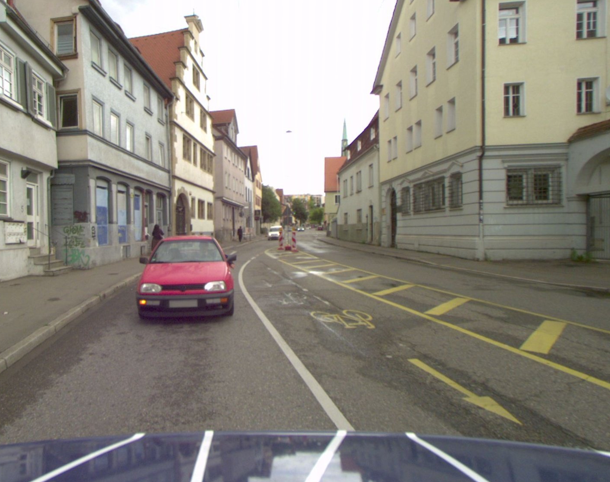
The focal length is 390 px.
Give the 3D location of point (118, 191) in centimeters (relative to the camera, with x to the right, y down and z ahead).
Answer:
(-788, -208, 1511)

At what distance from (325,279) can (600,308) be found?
6067 mm

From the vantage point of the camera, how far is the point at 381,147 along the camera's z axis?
95.1ft

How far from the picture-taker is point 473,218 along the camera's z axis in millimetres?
18058

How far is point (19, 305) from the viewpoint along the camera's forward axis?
275 inches

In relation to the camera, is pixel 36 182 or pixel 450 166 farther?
pixel 450 166

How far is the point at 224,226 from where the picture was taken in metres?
37.8

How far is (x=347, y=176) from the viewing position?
40.0 metres

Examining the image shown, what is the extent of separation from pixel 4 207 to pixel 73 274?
3616mm

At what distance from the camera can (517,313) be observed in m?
8.42

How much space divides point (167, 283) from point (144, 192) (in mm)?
13877

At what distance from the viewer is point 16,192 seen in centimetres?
968

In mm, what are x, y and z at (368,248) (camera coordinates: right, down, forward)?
(3693, 504, 27429)

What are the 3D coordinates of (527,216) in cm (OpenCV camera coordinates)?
(821, -97, 1791)

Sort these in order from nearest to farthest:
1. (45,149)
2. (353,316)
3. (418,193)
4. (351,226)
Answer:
1. (353,316)
2. (45,149)
3. (418,193)
4. (351,226)

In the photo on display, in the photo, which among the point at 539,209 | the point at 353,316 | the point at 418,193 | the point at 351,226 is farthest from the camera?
the point at 351,226

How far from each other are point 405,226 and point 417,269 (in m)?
9.05

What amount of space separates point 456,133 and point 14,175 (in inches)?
688

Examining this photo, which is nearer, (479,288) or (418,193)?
(479,288)

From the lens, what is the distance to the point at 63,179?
12502 millimetres

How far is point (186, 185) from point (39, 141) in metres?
14.8

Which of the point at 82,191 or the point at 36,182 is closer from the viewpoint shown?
the point at 36,182

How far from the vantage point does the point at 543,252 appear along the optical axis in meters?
17.9
